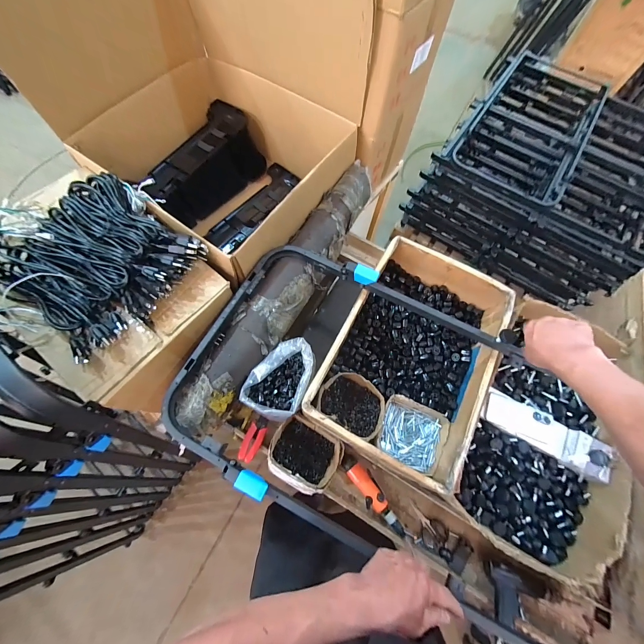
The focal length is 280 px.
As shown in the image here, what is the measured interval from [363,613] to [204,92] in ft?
4.348

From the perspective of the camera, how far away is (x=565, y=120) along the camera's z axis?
1764 mm

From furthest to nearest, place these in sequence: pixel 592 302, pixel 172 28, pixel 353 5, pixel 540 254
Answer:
1. pixel 540 254
2. pixel 592 302
3. pixel 172 28
4. pixel 353 5

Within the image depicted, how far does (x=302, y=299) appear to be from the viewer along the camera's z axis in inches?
27.47

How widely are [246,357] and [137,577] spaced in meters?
1.276

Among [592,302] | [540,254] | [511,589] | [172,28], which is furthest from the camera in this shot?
[540,254]

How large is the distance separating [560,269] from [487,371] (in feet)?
4.418

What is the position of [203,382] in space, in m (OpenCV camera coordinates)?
(-0.251, 0.127, 0.589)

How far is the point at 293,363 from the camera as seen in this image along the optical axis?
0.670 m

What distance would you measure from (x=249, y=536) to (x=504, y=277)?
1.785 meters

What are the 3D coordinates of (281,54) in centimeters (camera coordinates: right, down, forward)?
(-10.9, -71.8, 74.8)

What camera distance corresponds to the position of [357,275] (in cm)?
63.7

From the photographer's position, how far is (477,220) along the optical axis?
153.7cm

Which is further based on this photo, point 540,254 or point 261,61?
point 540,254

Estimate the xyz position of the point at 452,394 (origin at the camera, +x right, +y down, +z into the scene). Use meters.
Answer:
(0.333, 0.184, 0.711)

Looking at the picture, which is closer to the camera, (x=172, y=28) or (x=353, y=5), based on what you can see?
(x=353, y=5)

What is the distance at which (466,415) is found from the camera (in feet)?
2.034

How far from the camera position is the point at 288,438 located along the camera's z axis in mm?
720

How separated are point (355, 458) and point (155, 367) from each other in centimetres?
52.6

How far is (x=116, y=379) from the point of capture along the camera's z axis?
0.539 metres

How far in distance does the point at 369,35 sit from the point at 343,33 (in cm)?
6.9

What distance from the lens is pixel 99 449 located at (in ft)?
1.852
